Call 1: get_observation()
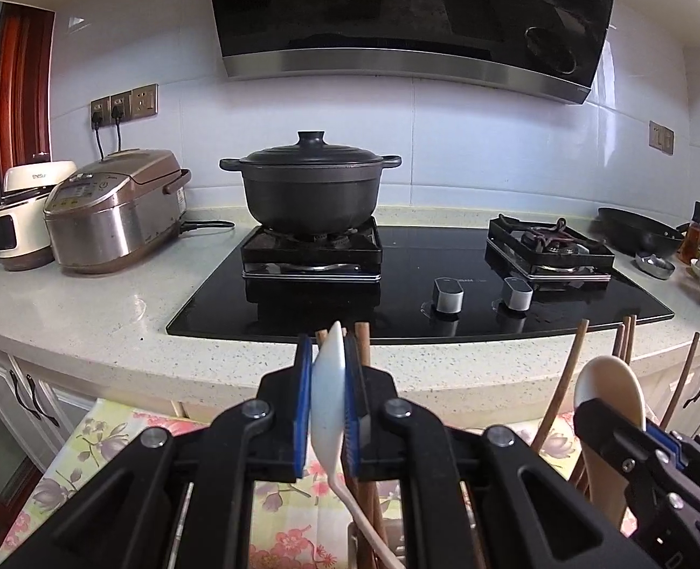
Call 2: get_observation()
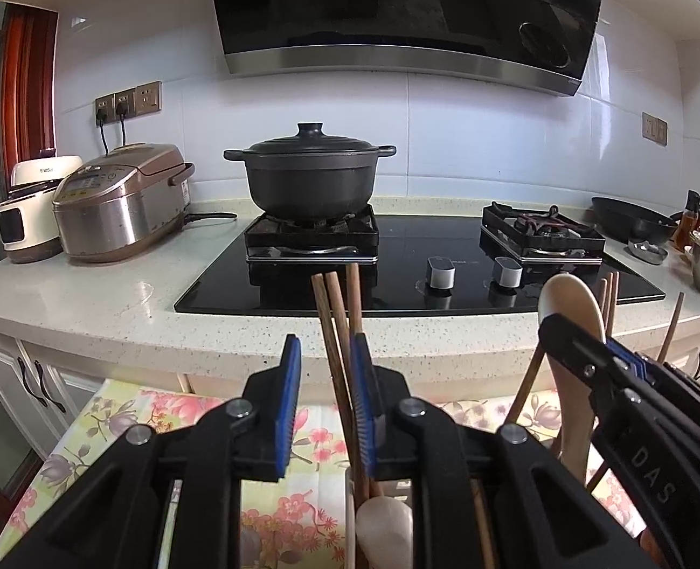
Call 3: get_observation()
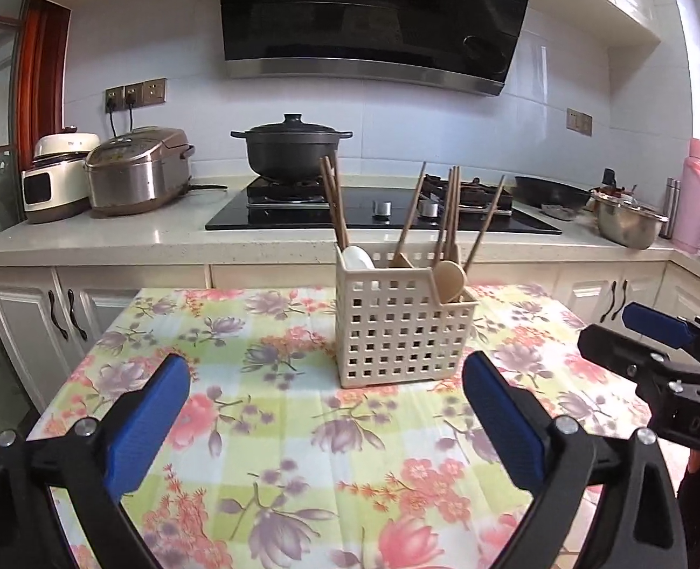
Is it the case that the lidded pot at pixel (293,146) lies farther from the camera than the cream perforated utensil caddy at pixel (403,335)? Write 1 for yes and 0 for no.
1

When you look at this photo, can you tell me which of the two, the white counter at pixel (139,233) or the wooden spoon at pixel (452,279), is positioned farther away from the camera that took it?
The white counter

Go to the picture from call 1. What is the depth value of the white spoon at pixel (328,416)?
9.9 cm

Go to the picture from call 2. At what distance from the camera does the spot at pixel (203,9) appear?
59.9 cm

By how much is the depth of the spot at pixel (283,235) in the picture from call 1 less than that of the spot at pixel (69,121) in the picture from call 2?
19.3 cm

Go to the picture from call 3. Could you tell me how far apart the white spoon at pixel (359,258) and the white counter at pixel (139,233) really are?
48.3 cm

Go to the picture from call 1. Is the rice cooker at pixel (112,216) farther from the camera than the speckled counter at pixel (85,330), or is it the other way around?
The rice cooker

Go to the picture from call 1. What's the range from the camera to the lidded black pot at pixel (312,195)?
44.5 cm

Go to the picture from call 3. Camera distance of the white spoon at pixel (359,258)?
34.1 cm

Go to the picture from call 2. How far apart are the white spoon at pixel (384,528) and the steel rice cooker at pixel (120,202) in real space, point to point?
62.3 cm

